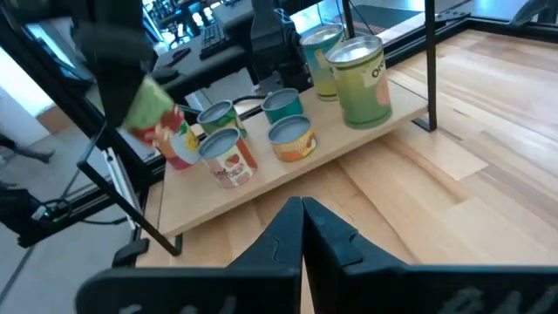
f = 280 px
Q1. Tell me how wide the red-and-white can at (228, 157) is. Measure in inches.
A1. 2.2 in

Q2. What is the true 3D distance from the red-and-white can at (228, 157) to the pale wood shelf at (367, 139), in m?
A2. It's about 0.185 m.

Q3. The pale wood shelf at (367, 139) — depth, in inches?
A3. 14.8 in.

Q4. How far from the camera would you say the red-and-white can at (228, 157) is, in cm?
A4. About 36.7 cm.

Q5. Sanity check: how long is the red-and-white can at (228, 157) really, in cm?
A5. Estimated 8.4 cm.

